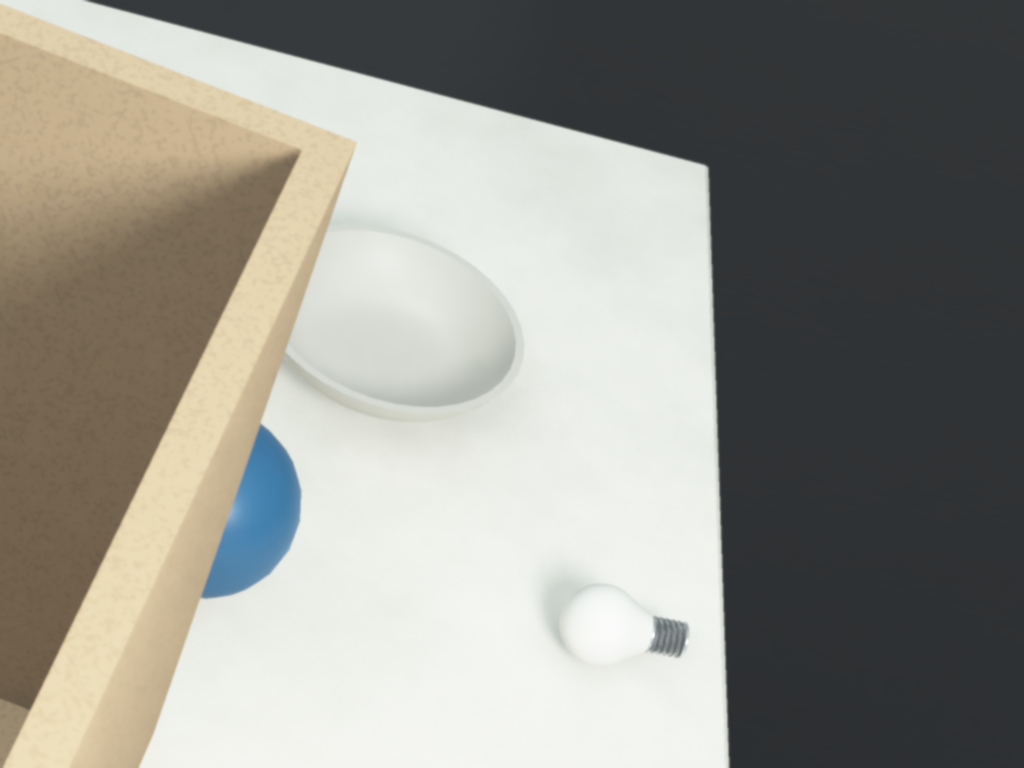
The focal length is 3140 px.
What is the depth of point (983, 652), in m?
2.131
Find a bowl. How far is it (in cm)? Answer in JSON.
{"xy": [403, 328], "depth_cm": 105.1}
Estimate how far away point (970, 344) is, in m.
2.384
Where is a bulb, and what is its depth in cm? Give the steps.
Position in the image: (616, 627)
Edge pixels: (606, 664), (637, 603)
Span in the image = √((637 − 606)² + (664 − 603)²) = 68 px
Real span ≈ 2.1 cm
Depth = focal length × real span ÷ span in the image = 3140 × 2.1 ÷ 68 = 97.0 cm
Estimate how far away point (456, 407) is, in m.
1.001
